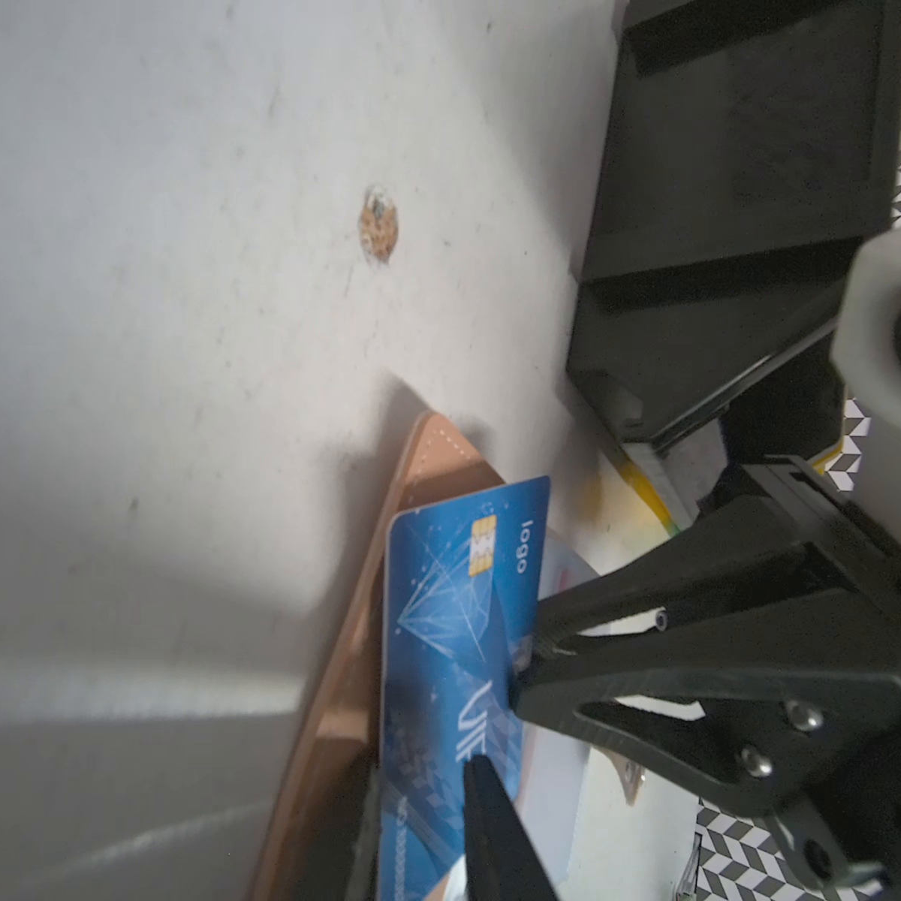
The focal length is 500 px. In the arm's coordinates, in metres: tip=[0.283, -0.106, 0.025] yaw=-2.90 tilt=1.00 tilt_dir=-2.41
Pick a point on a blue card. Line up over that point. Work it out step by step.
Blue card: pixel (455, 625)
Spot straight below the gripper: (383, 759)
Gap right in the picture: about 0.018 m
Gap up in the picture: about 0.020 m
Picture right, in the arm's axes = (cos(yaw), sin(yaw)) = (cos(-2.90), sin(-2.90)) = (-0.971, -0.239)
Picture up, in the arm's axes = (-sin(yaw), cos(yaw)) = (0.239, -0.971)
Move = gap right * picture right + gap up * picture up = 0.018 * (-0.971, -0.239) + 0.020 * (0.239, -0.971) = (-0.013, -0.024) m
Goal = tip + move = (0.283, -0.106) + (-0.013, -0.024) = (0.270, -0.130) m
Distance to move = sqrt((-0.013)^2 + (-0.024)^2) = 0.027 m
Lined up to begin with (within 0.02 m)? 0.027 >= 0.02, so no
